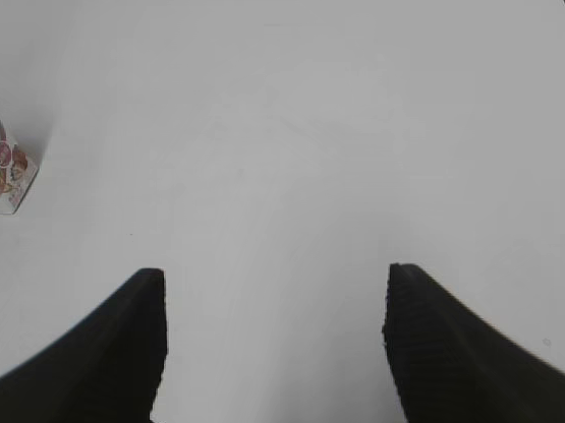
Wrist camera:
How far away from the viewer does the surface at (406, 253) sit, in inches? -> ~14.7 in
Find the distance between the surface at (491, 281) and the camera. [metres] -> ~0.356 m
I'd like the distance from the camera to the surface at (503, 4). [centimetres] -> ~54.0 cm
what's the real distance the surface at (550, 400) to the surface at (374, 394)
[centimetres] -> ~26.5 cm
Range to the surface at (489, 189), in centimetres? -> ~40.2 cm
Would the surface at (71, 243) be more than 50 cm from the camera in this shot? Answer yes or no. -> No
